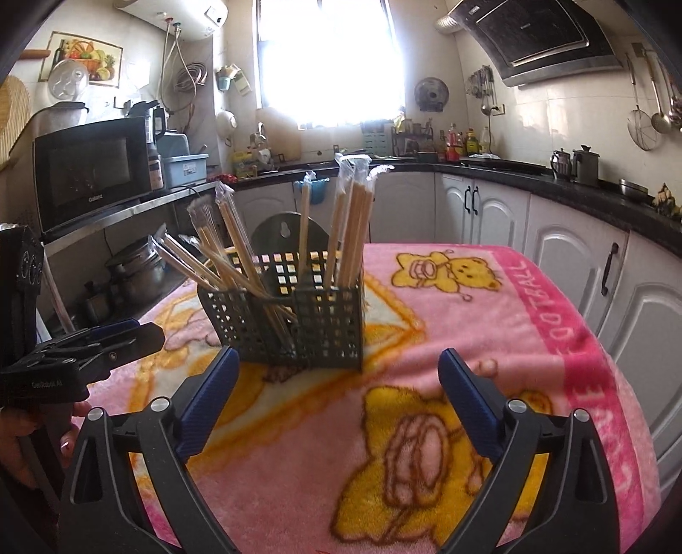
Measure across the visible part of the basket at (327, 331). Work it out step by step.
Physical size ≈ 13.2 cm
Edges: (278, 364), (283, 253)
Size in the image = √((283 − 278)² + (364 − 253)²) = 111 px
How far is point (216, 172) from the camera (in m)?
1.491
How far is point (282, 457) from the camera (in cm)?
18.5
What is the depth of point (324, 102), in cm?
169.7
